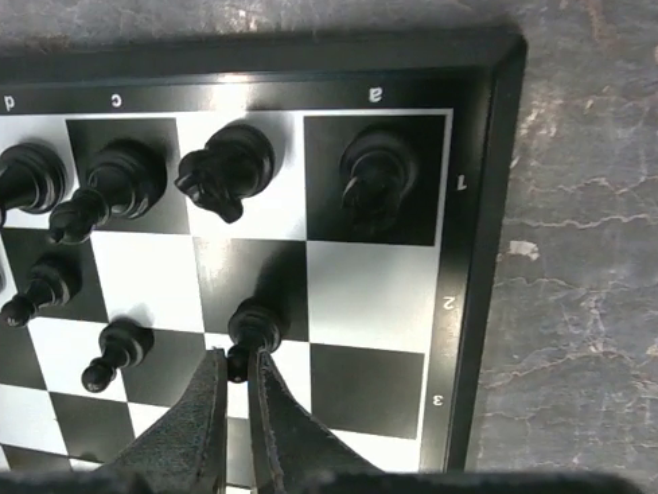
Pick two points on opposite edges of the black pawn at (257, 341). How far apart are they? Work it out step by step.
Physical size ≈ 1.3 cm
Edge pixels: (232, 340), (280, 342)
Size in pixels = √((280 − 232)² + (342 − 340)²) = 48 px
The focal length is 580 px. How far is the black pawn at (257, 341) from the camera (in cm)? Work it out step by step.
Distance = focal length × physical size ÷ size in pixels = 580 × 1.3 ÷ 48 = 15.7 cm
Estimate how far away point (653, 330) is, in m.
0.15
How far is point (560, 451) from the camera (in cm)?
17.9
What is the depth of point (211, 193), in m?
0.12
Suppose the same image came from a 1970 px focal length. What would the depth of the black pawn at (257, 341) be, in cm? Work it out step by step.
Distance = focal length × physical size ÷ size in pixels = 1970 × 1.3 ÷ 48 = 53.4 cm
